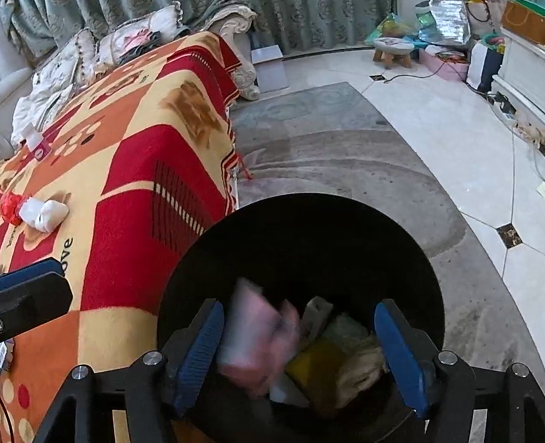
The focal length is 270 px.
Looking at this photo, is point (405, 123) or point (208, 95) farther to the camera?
point (405, 123)

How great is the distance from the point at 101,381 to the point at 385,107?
1318 millimetres

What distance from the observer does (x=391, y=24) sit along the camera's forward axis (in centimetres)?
136.7

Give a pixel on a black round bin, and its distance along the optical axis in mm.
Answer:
[293,209], 228 mm

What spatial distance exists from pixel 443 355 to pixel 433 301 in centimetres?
9.5

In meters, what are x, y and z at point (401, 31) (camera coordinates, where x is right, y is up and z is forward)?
(0.854, 1.344, 1.369)

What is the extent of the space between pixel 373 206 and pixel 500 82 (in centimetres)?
115.4

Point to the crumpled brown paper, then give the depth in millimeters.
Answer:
(359, 366), 255 millimeters

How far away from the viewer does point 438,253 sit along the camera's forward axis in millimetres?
637

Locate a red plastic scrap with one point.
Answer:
(9, 202)

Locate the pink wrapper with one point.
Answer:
(254, 340)

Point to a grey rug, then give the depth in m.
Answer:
(337, 152), 0.951 m

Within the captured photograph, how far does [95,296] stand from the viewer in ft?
0.624

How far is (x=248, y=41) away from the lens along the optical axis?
58.87 inches

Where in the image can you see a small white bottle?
(35, 139)

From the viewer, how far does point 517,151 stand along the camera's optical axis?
794 mm

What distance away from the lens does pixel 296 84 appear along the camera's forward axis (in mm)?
1384

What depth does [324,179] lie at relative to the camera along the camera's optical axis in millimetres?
880

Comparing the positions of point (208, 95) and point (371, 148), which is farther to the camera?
point (371, 148)

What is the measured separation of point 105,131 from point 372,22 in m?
2.167

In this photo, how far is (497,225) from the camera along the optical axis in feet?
2.083

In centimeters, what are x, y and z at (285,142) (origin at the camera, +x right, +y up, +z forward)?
(4.7, 31.3, 104.2)

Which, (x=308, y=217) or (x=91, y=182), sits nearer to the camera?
(x=308, y=217)
